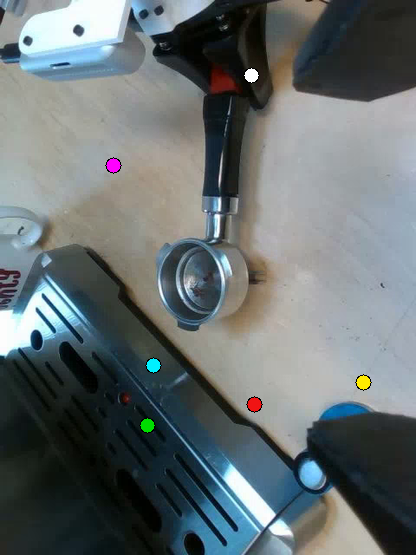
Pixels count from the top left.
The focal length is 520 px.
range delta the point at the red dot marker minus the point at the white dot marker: 59 millimeters
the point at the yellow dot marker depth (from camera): 355 millimeters
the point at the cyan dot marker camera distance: 405 millimeters
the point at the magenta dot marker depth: 495 millimeters
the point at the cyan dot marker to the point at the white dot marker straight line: 222 millimeters
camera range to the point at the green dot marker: 396 millimeters
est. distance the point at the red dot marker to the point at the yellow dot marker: 92 millimeters
